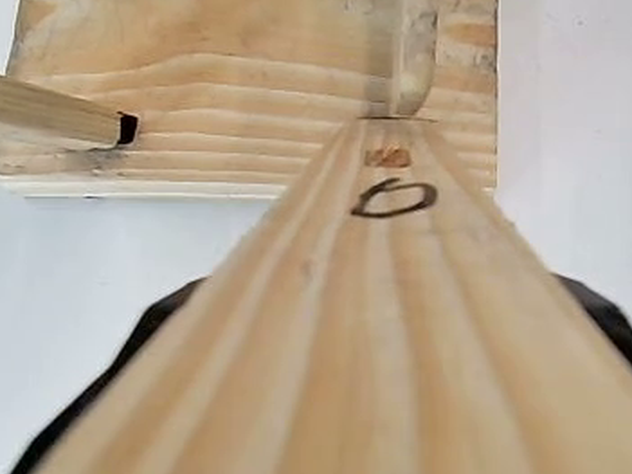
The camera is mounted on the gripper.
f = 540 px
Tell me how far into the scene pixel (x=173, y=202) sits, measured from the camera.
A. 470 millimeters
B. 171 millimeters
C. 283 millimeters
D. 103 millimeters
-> C
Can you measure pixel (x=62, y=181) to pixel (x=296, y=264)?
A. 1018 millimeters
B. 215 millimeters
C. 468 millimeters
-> B
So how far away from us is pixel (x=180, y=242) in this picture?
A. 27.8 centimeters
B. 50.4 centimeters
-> A
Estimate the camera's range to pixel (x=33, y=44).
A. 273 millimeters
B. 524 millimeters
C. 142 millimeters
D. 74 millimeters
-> A
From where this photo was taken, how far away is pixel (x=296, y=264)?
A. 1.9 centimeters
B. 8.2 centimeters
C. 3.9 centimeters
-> B
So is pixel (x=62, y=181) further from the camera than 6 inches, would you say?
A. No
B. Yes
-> B
